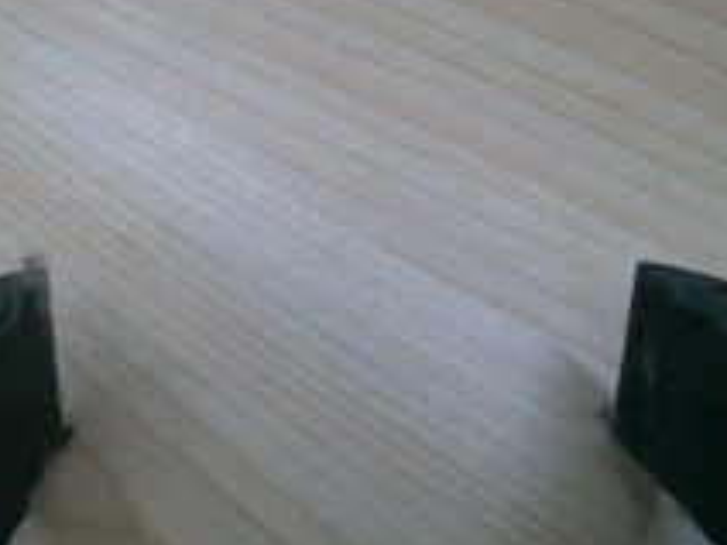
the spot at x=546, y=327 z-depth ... 12 centimeters
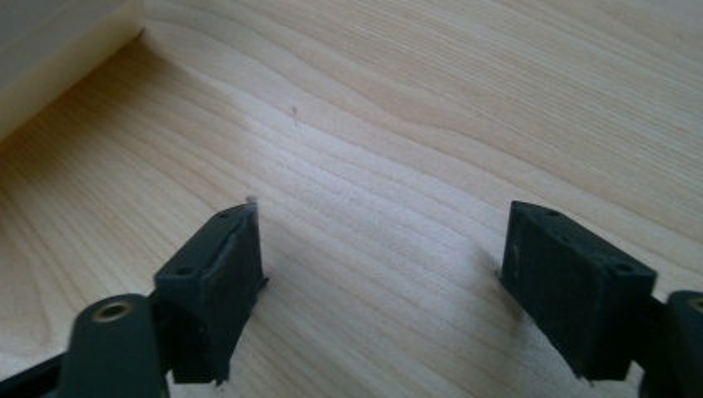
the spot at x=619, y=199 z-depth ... 13 centimeters
